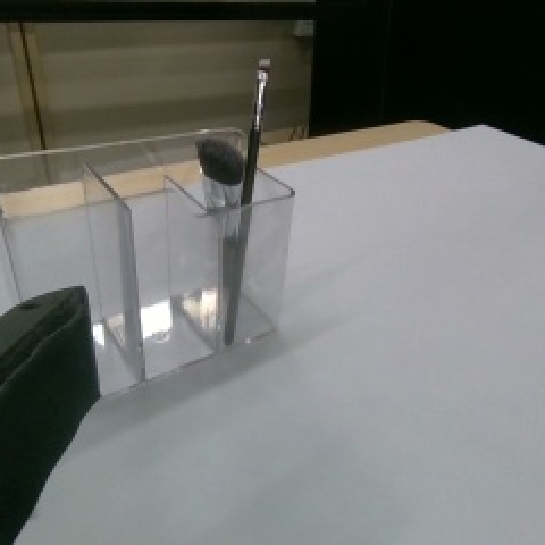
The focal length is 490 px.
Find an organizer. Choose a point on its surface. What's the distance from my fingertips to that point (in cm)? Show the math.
Where the fingertips would meet: at (317, 305), depth ≈ 11.4 cm
Organizer: at (116, 230), depth ≈ 18.9 cm
Ahead = object depth - fingertip depth = 18.9 - 11.4 = 7.5 cm
Right of the fingertips ≈ -7.0 cm
Down from the fingertips ≈ -2.4 cm
Total distance = sqrt(ahead^2 + right^2 + down^2) = sqrt(7.5^2 + (-7.0)^2 + (-2.4)^2) = 10.5 cm
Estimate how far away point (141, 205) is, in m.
0.19
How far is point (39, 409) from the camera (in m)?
0.07
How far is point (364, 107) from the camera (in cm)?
149.9
